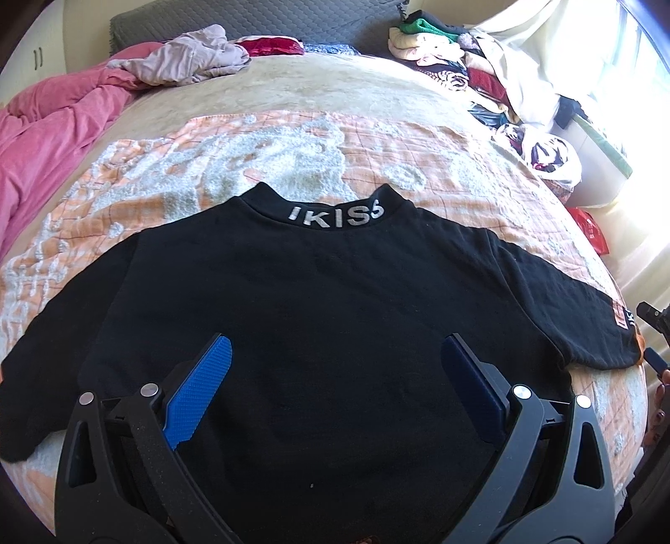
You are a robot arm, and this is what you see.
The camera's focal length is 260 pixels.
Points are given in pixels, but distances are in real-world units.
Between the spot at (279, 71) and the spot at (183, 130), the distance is 59 cm.
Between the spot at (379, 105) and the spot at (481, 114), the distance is 113 cm.
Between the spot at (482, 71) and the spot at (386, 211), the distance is 154 cm.
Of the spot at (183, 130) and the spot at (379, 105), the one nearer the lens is the spot at (183, 130).
